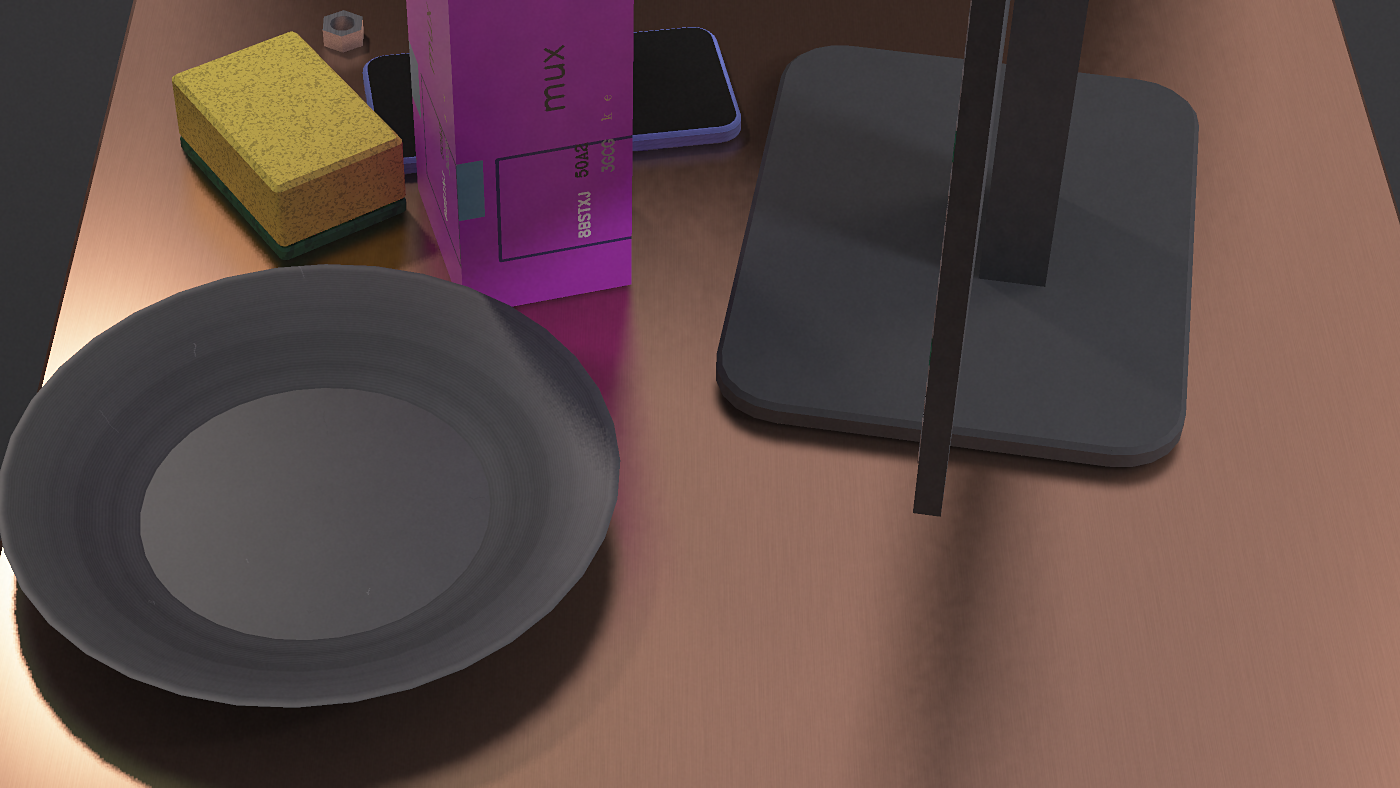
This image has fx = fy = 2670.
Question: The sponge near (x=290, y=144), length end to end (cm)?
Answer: 9.2 centimeters

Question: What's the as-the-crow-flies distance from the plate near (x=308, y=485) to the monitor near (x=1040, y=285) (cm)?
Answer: 28.3 centimeters

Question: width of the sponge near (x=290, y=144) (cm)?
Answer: 6.4 centimeters

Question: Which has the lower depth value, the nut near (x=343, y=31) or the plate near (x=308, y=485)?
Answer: The plate

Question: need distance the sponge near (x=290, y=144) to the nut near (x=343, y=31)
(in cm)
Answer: 11.3 centimeters

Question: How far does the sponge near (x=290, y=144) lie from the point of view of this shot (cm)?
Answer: 100.9 centimeters

